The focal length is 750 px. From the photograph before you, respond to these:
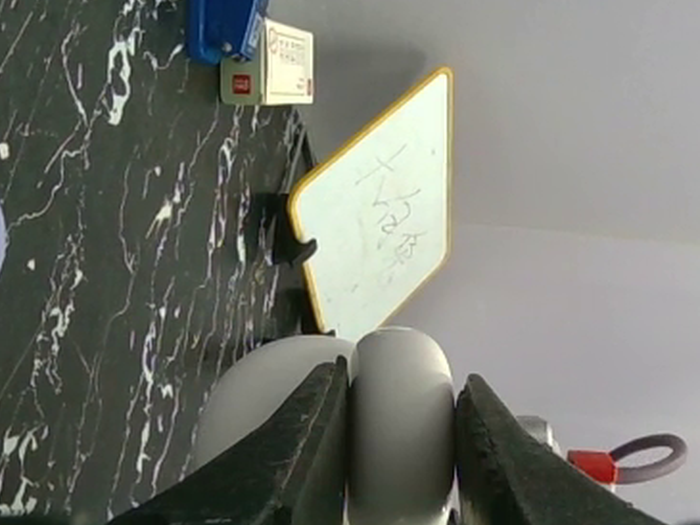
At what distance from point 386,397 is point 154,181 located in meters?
0.33

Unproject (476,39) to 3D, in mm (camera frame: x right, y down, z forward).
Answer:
(111, -194, 652)

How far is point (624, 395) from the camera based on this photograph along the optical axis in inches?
33.16

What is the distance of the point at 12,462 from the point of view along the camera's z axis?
315 millimetres

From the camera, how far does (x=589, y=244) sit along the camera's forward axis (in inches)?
36.52

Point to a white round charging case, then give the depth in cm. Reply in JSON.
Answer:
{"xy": [401, 449], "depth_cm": 12.9}

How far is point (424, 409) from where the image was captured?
132 mm

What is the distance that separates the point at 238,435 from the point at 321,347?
0.087 feet

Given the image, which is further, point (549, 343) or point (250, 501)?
point (549, 343)

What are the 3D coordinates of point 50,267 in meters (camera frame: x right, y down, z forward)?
(-0.129, 0.002, 0.335)

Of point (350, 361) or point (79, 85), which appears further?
point (79, 85)

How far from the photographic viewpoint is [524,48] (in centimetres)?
65.3

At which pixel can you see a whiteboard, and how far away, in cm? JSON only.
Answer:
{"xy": [376, 219], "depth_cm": 72.9}

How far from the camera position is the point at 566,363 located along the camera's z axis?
0.87 m

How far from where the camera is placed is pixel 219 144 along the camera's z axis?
1.731ft

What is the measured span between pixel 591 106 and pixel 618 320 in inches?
11.58

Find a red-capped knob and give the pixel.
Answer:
(597, 464)

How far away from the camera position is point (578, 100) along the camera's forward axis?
27.75 inches

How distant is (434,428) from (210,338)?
0.41 m

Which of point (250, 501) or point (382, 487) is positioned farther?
point (382, 487)
